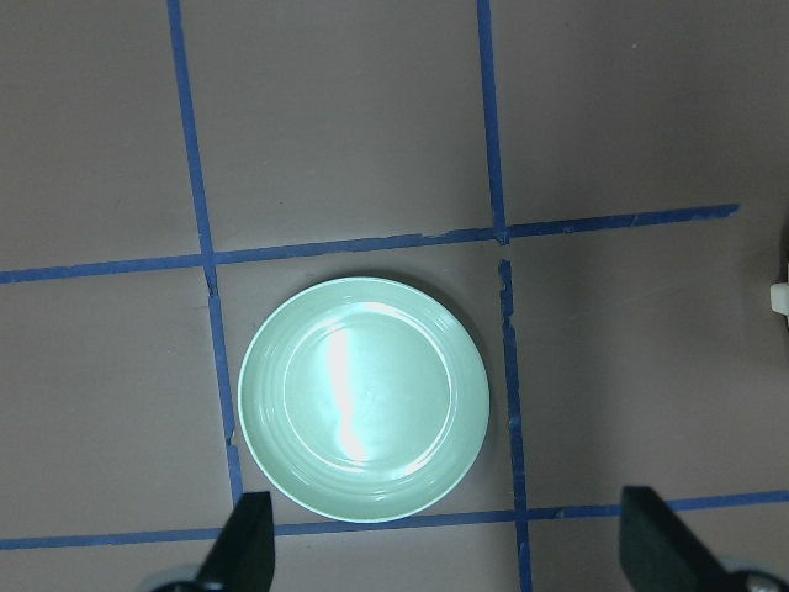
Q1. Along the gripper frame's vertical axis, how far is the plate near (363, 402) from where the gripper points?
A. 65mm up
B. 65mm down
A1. B

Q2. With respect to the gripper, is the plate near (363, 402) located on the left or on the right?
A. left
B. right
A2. A

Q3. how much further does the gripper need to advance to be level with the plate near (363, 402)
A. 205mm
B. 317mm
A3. B

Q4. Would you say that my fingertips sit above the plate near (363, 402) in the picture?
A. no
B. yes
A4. A

